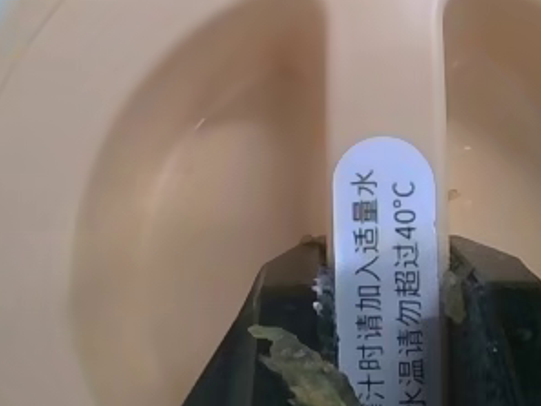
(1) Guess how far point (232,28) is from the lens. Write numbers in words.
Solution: eleven centimetres
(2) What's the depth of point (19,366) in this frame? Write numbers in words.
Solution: ten centimetres
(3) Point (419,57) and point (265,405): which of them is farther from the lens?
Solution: point (419,57)
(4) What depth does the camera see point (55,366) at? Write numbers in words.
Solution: ten centimetres
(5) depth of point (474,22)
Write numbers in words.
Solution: eleven centimetres
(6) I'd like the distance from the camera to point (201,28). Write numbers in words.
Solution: eleven centimetres
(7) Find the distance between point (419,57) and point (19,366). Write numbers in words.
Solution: seven centimetres
